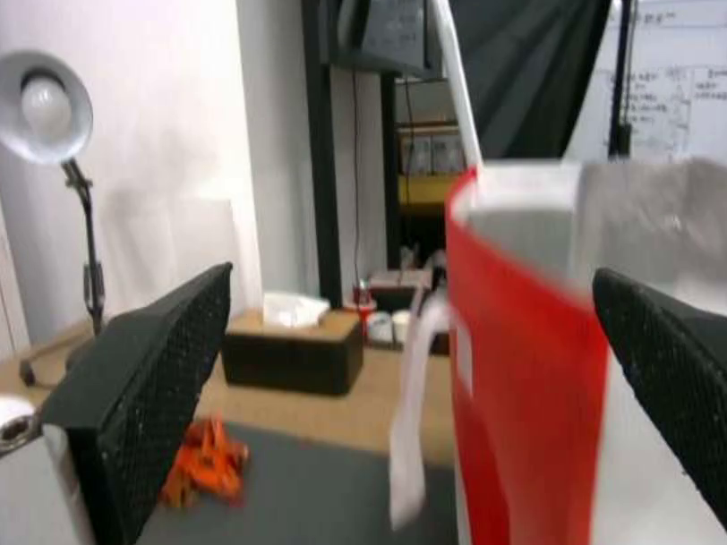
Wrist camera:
How far back from the lens is the surface at (713, 17)? Answer in m. Round it.
~1.9 meters.
How far off is the surface at (668, 92) from whoever took this picture? Answer in m. Round it.
~2.0 meters.
Which is the far one, the surface at (131, 292) or the surface at (645, 20)?
The surface at (645, 20).
is the surface at (705, 132) behind the surface at (295, 0) depth-wise
Yes.
What's the range from the camera to the surface at (83, 41)? Answer in m. Round it.
~0.9 meters.
